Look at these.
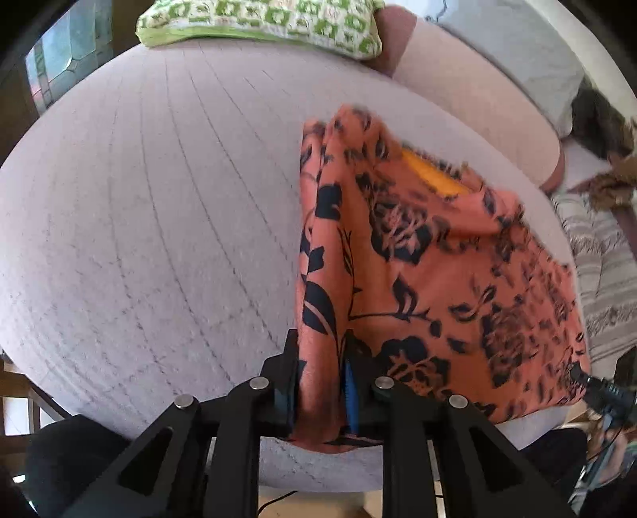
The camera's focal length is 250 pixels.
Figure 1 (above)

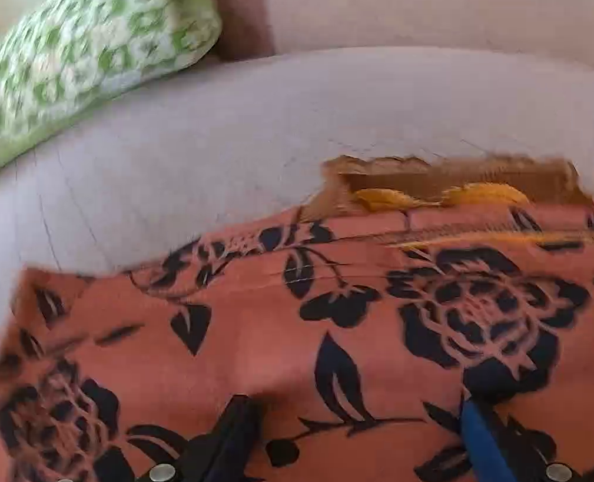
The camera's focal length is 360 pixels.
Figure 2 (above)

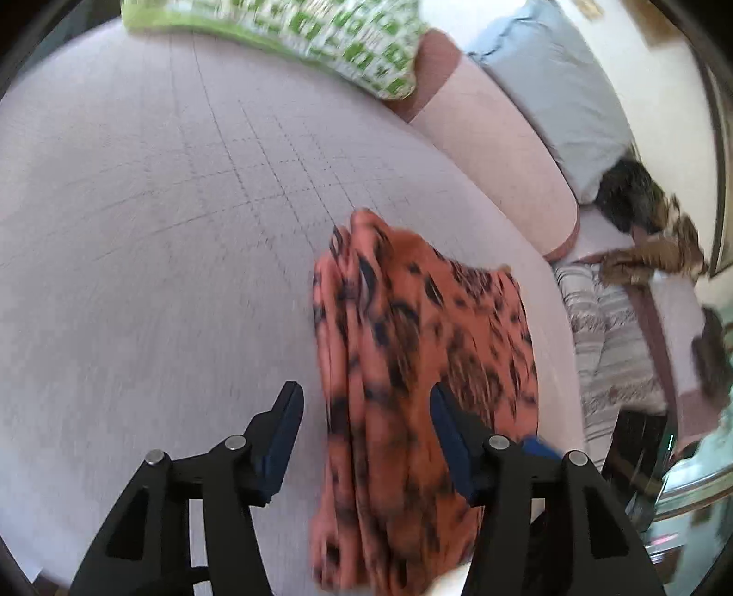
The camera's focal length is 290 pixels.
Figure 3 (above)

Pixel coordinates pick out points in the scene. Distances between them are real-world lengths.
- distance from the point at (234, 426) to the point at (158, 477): 9.9 cm.
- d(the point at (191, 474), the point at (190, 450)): 8.6 cm.
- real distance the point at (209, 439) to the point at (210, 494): 10.0 cm.
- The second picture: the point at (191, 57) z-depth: 40.5 cm.
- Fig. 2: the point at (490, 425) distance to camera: 7.9 cm.
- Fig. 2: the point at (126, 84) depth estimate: 39.0 cm.
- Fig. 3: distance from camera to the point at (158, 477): 5.2 cm.
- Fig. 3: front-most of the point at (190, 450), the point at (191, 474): The point at (191, 474).
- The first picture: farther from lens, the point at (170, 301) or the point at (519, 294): The point at (519, 294).
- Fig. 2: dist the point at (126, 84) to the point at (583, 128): 52.1 cm.
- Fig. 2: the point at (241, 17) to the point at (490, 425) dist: 56.2 cm.
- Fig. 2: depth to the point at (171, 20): 37.2 cm.
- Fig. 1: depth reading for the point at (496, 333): 18.2 cm.
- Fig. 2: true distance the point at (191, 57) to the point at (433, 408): 45.5 cm.
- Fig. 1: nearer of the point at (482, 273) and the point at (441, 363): The point at (441, 363).
